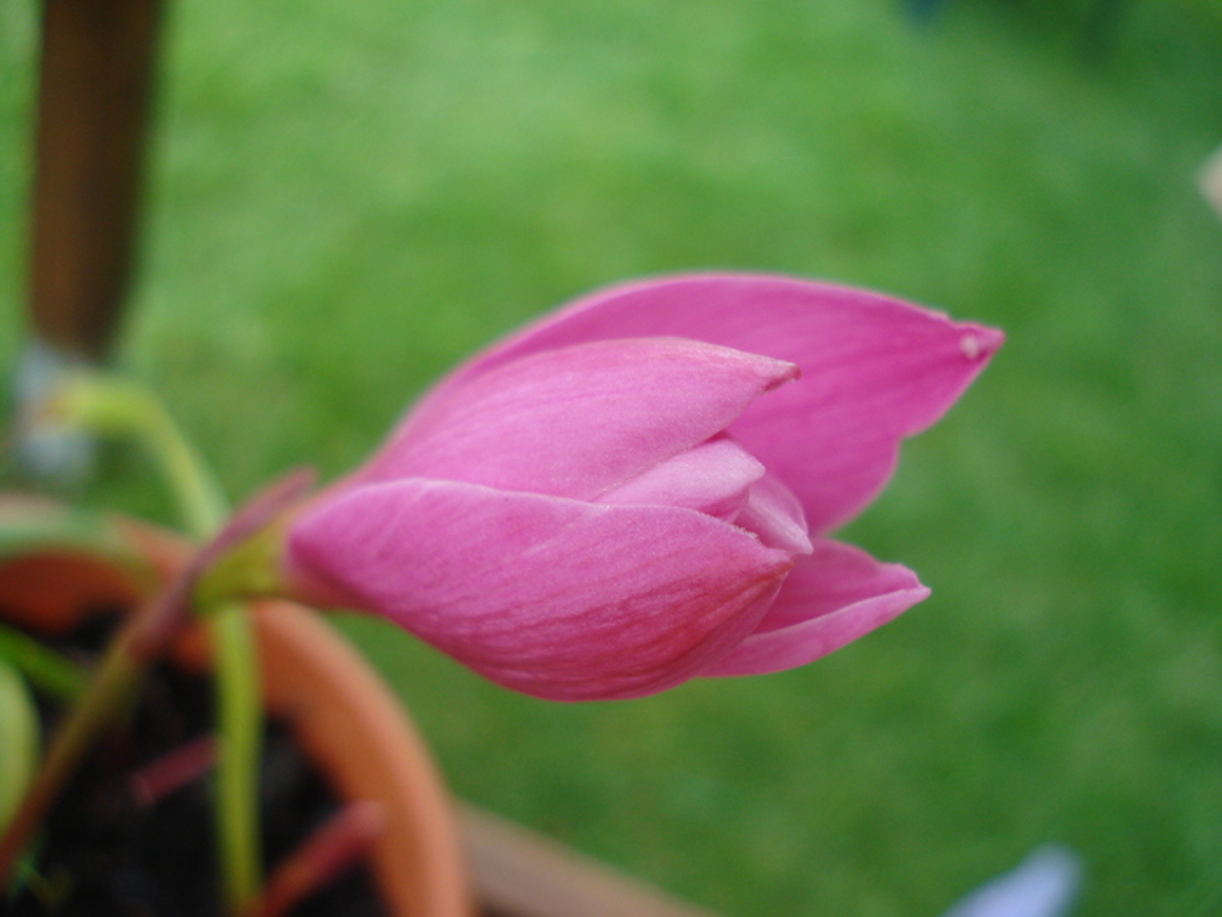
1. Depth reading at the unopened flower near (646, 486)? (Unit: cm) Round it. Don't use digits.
eleven centimetres
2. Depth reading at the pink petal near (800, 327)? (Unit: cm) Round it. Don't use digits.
twelve centimetres
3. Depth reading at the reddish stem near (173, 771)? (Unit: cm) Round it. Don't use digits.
eighteen centimetres
